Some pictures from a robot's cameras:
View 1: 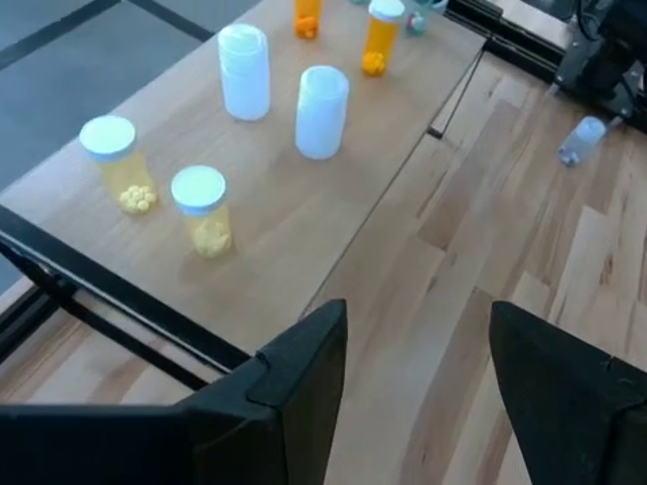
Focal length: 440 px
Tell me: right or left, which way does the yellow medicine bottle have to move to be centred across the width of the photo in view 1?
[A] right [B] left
A
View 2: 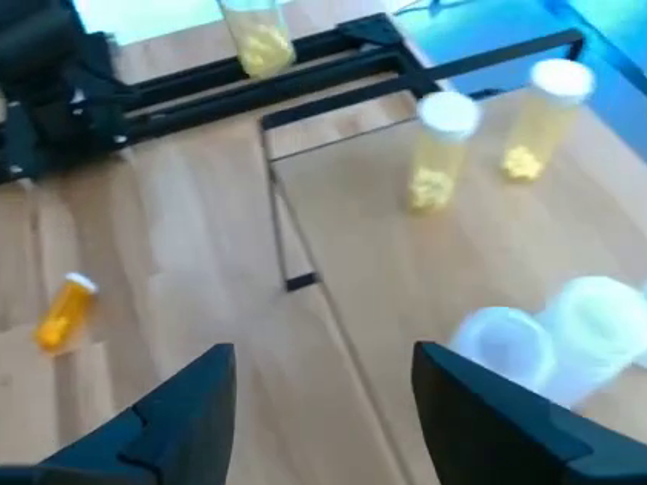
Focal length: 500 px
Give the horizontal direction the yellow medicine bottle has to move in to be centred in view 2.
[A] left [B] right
B
